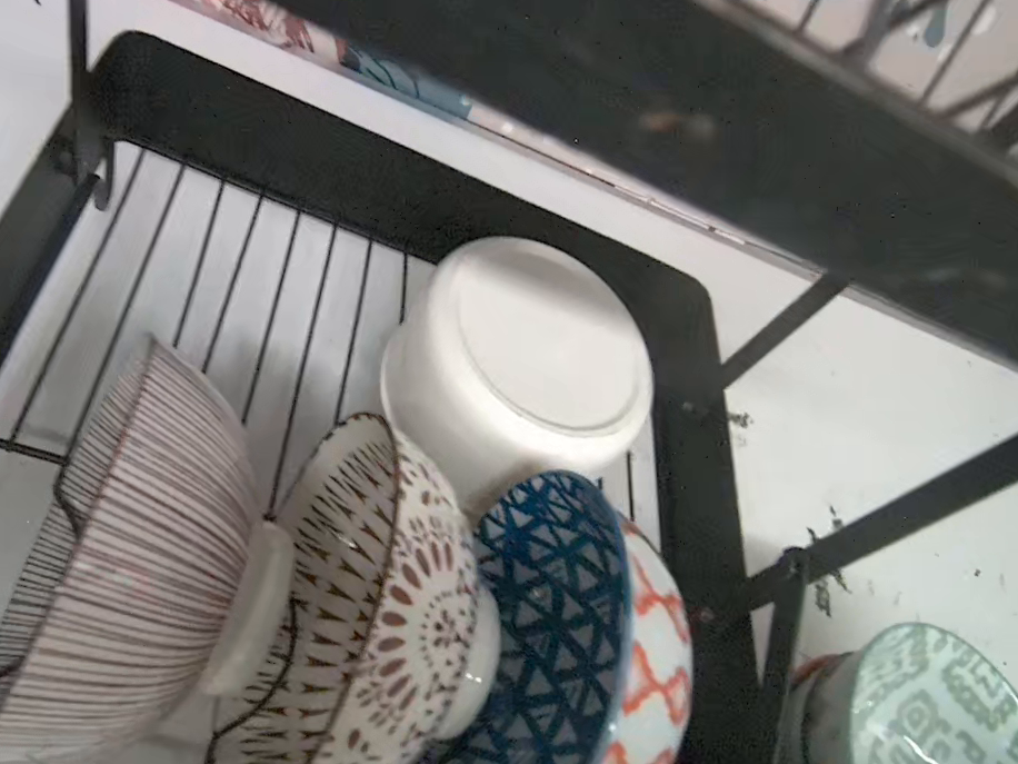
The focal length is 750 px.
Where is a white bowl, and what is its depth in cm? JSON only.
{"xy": [515, 382], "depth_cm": 27.8}
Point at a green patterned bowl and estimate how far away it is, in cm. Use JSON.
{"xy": [929, 762], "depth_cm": 30.1}
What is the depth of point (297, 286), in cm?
35.1
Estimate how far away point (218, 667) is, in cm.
19.2
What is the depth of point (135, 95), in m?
0.31
